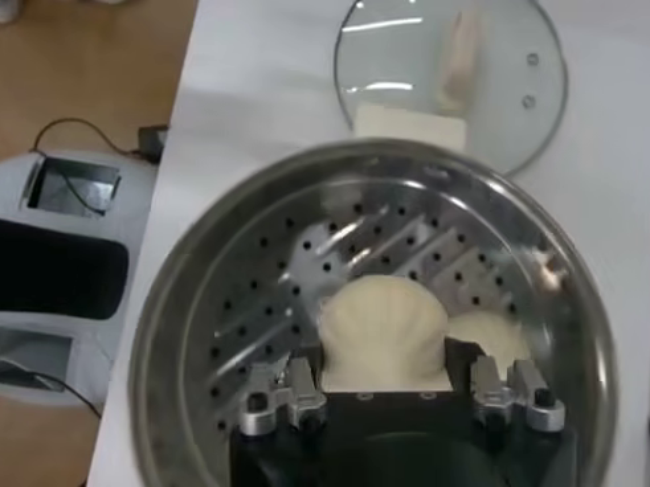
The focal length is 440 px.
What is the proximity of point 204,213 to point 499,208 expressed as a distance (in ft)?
0.636

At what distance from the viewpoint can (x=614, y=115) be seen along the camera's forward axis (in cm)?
50.6

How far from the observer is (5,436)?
1160 mm

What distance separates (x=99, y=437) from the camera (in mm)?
475

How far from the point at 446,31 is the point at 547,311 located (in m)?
0.381

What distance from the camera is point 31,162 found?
104.9 cm

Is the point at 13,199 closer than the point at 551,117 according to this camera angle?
No

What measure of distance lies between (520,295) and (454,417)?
19.6cm

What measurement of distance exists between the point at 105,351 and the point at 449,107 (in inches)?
34.16

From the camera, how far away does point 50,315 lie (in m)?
0.982

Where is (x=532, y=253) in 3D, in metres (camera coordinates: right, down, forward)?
(0.146, 0.007, 0.294)

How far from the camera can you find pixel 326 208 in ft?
1.133

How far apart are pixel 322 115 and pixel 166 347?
32.3cm

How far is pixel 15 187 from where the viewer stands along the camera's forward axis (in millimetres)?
1027

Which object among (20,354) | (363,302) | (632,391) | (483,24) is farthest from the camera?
(20,354)

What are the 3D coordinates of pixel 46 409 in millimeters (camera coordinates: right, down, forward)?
(-703, 423, 1162)

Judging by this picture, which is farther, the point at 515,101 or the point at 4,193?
the point at 4,193

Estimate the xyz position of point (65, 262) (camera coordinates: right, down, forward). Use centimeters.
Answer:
(-50.0, 3.8, 88.9)

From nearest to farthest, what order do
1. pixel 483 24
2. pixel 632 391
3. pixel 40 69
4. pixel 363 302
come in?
1. pixel 363 302
2. pixel 632 391
3. pixel 483 24
4. pixel 40 69

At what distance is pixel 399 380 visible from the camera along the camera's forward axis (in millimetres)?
212

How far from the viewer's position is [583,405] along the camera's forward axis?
0.262m

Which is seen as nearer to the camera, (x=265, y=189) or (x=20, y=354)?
(x=265, y=189)

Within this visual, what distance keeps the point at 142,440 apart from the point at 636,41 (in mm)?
675
